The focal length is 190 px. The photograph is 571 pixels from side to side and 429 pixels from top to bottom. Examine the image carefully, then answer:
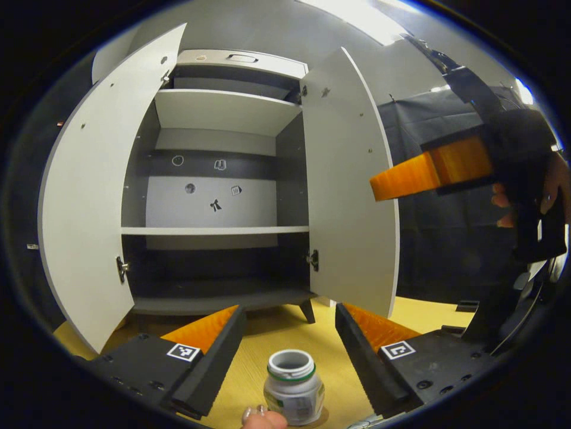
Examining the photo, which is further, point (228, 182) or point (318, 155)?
point (228, 182)

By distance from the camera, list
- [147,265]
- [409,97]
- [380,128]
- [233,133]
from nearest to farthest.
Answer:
[380,128], [147,265], [233,133], [409,97]

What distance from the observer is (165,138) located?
0.581 meters

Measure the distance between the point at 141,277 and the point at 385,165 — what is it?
712 mm

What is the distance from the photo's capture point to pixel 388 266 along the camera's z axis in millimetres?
276

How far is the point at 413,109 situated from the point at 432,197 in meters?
0.712

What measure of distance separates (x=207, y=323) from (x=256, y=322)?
0.521m

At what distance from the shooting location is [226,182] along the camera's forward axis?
680 mm

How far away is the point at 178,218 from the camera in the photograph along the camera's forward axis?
59.7cm

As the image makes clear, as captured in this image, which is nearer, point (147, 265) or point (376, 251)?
point (376, 251)

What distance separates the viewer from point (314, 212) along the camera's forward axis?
0.484 metres

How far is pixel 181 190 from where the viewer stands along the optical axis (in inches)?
23.90

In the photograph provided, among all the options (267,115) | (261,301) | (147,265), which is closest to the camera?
(261,301)

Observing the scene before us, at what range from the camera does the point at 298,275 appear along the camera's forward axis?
1.869 ft

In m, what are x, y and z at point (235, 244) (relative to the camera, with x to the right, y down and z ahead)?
(-0.179, 0.121, 0.652)

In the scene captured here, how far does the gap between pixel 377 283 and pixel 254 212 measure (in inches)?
21.06

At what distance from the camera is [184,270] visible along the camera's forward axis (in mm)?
572

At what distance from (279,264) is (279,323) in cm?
25.2

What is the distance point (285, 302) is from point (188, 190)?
528 millimetres

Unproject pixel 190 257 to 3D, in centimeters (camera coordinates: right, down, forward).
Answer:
(-33.1, 16.5, 58.4)

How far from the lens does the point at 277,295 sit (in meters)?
0.483

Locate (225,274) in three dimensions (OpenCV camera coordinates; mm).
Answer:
(-218, 243, 630)

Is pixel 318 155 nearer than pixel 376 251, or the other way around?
pixel 376 251
